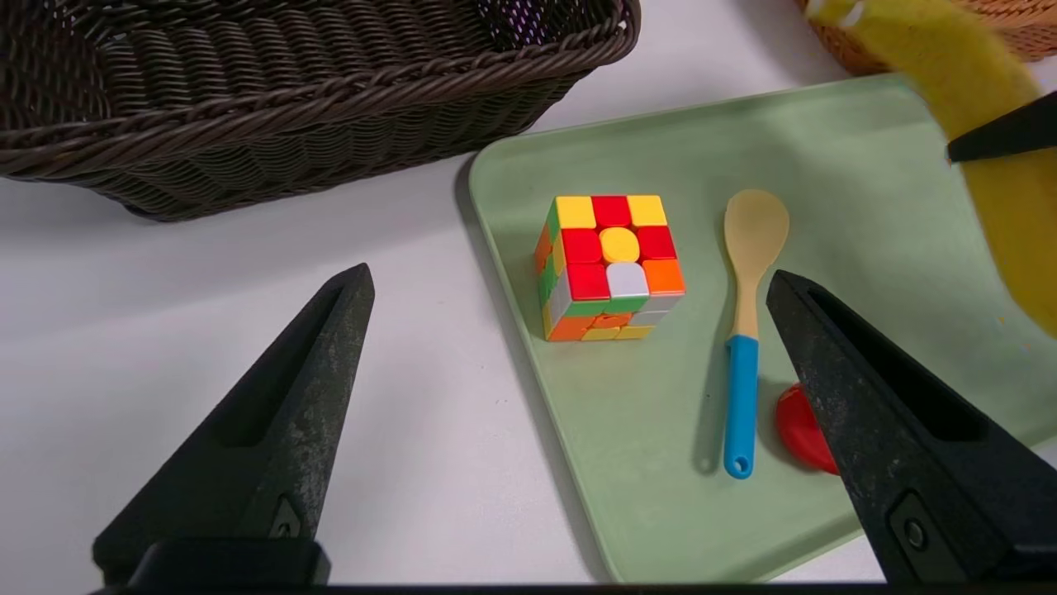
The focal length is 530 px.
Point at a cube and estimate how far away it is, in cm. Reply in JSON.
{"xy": [604, 257], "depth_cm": 24.6}
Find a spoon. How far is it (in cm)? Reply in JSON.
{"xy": [757, 216], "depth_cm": 33.0}
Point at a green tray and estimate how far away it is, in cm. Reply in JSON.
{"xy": [835, 145], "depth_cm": 38.2}
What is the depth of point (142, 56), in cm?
30.4
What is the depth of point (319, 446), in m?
0.089
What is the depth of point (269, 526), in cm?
7.0
